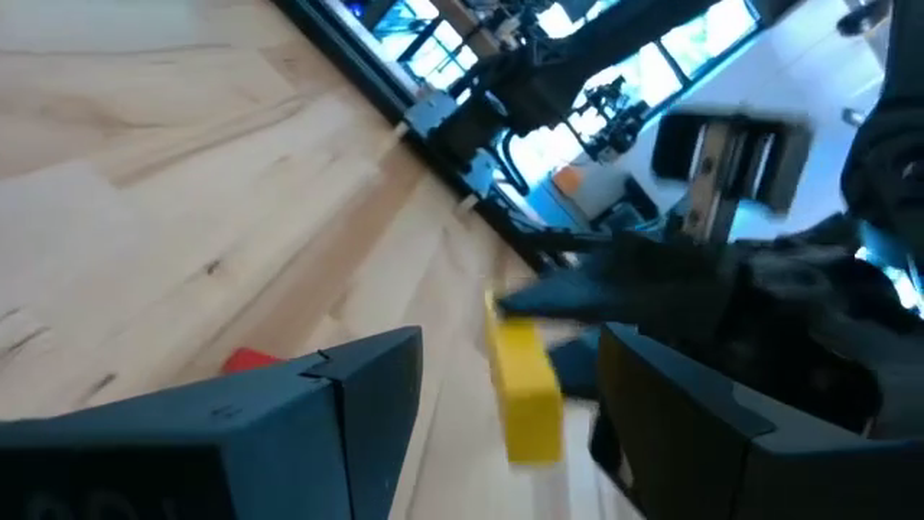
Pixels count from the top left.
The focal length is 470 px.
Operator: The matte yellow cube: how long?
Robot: approx. 50mm
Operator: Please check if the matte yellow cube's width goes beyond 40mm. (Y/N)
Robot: N
